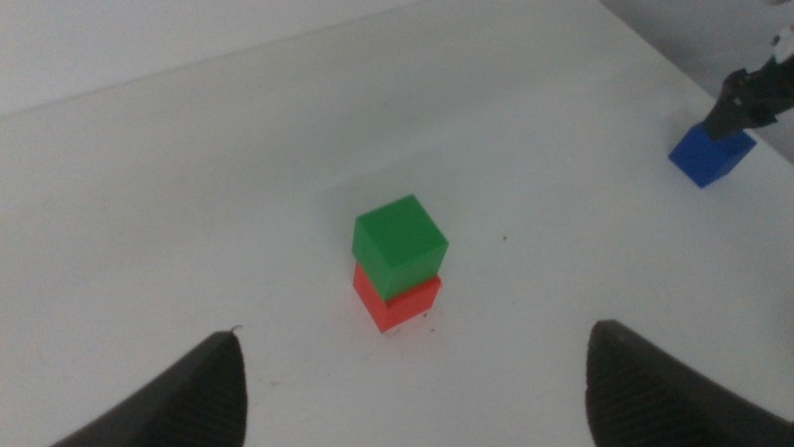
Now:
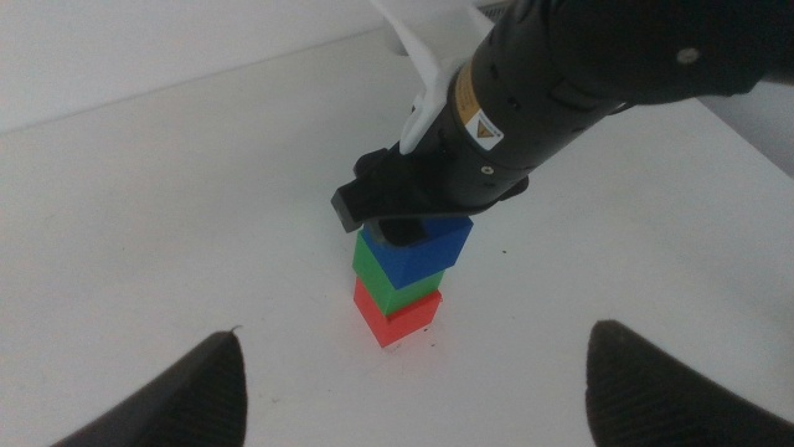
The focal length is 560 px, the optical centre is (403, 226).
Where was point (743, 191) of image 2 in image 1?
[746, 178]
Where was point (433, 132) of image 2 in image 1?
moved
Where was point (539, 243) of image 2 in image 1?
[539, 230]
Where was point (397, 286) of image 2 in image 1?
[395, 270]
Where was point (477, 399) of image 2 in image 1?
[476, 383]
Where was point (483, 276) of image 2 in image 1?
[483, 262]
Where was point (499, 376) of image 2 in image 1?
[498, 361]
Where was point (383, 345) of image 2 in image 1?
[383, 330]
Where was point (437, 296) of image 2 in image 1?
[436, 281]
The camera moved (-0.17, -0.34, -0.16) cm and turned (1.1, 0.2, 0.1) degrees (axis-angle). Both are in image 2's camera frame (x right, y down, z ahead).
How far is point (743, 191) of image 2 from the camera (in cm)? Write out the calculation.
Match in image 1: (746, 178)
Lens distortion: small
With the camera's turn undone = (746, 178) rotated by (-1.1, -0.2, -0.1) degrees = (743, 188)
Shift in y = 188 − 191 = -3 px, too small to triangulate
Estimated depth ≈ 60.1 cm
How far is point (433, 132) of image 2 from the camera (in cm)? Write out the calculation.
Match in image 1: it moved, so can't triangulate
Estimated depth ≈ 27.1 cm
